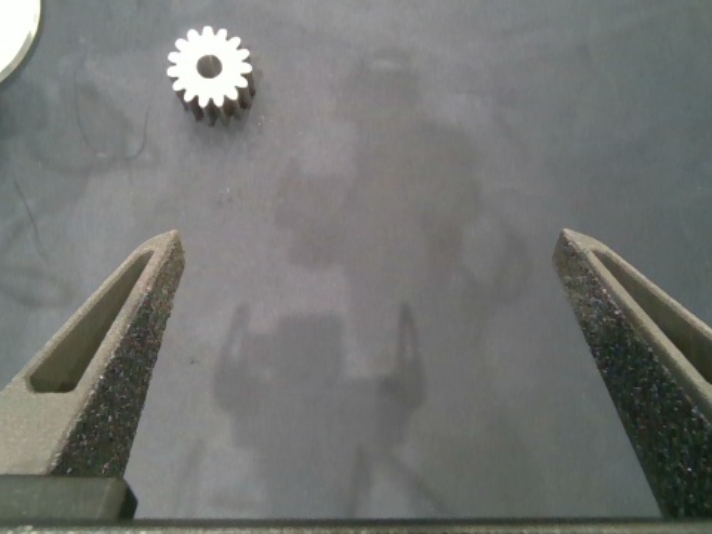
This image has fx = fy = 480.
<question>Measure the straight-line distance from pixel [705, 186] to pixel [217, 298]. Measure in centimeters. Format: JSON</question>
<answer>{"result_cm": 33.8}</answer>
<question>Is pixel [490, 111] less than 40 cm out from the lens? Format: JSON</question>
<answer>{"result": true}</answer>
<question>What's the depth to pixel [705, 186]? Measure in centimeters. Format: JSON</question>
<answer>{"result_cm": 34.5}</answer>
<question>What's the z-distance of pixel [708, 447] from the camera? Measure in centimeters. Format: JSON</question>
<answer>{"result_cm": 7.7}</answer>
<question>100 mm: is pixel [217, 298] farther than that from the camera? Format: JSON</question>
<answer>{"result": true}</answer>
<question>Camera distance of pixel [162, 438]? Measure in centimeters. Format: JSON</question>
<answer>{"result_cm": 28.8}</answer>
